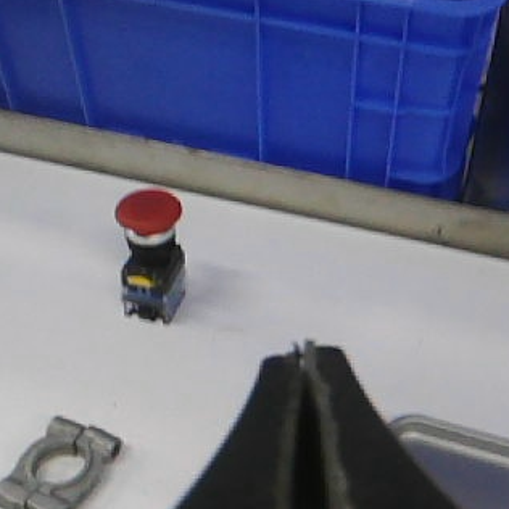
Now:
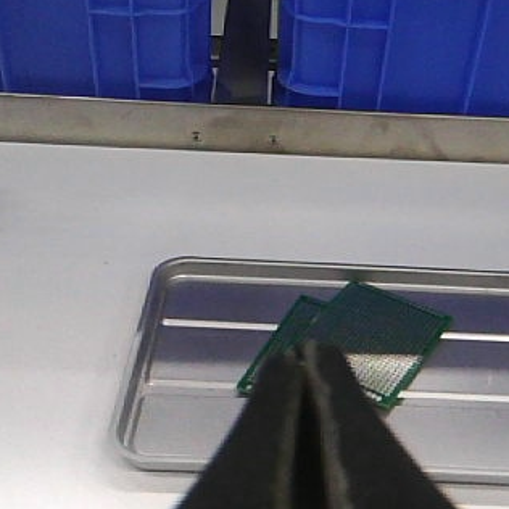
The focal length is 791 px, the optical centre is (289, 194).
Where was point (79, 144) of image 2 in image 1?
[321, 217]
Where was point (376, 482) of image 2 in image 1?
on the gripper
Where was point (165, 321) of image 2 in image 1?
hidden
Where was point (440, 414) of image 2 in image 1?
out of view
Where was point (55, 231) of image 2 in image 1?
[293, 338]
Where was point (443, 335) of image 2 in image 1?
out of view
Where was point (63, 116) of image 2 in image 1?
[309, 191]
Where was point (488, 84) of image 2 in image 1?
out of view
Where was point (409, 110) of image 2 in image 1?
out of view
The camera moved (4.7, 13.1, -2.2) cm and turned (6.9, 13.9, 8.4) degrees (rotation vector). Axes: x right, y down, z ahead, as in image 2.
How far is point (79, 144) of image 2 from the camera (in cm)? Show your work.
Same point in image 1: (321, 217)
Lens distortion: small
Without the rotation = (321, 217) rotated by (-6.9, -13.9, -8.4) degrees = (137, 324)
Shift in y = 324 - 144 = 180 px
Pixels from centre = 324 - 194 = 130 px
Depth = (focal length × move down - pixels from centre × move ahead) / shift = (791 × 13.1 - 130 × (-2.2)) / 180 = (10362.1 - (-286)) / 180 = 10648.1 / 180 = 59.2 cm
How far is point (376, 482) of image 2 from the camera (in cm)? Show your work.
Same point in image 1: it moves with the camera, so can't triangulate
Depth by eye ≈ 7.9 cm
